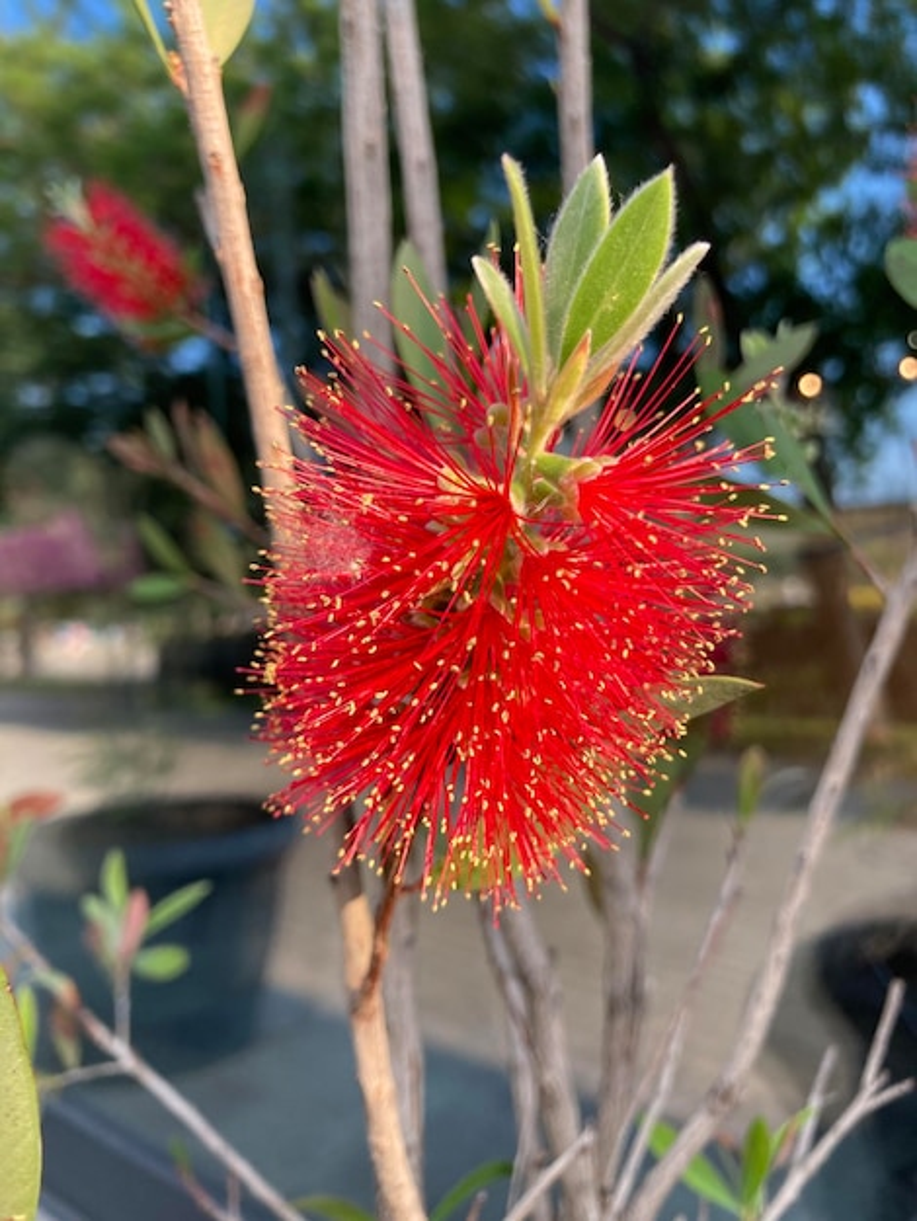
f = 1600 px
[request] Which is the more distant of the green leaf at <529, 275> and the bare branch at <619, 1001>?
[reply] the bare branch
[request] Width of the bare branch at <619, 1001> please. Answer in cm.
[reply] 0.8 cm
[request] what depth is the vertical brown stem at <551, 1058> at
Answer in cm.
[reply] 34.9 cm
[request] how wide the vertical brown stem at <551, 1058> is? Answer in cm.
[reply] 0.8 cm
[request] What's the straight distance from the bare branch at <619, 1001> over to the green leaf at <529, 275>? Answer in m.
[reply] 0.211 m
